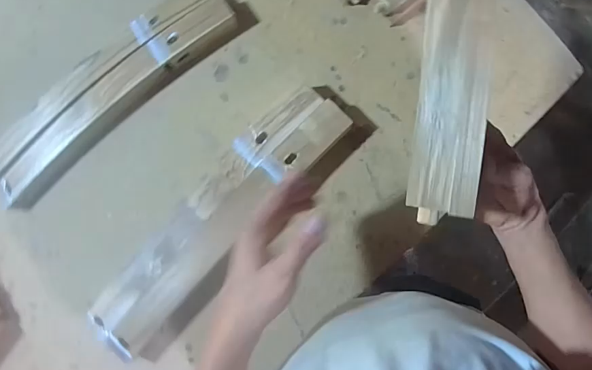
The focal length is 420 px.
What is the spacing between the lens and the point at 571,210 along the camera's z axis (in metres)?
1.333

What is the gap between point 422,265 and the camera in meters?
1.321

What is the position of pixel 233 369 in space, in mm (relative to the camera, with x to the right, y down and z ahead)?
(-60, 160, 343)

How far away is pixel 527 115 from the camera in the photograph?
0.550 meters

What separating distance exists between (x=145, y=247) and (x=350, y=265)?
0.906 ft

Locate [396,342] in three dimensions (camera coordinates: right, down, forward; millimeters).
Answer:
(79, 129, 319)

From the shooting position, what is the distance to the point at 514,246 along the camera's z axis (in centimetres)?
40.2

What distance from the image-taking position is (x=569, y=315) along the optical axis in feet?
1.154

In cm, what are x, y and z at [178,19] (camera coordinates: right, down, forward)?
(-17.0, -22.8, 53.7)

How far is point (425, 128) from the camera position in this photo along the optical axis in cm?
32.8

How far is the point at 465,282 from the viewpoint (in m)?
1.318

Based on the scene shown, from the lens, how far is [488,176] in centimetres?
33.6

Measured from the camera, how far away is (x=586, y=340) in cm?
33.5

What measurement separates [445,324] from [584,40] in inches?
62.10
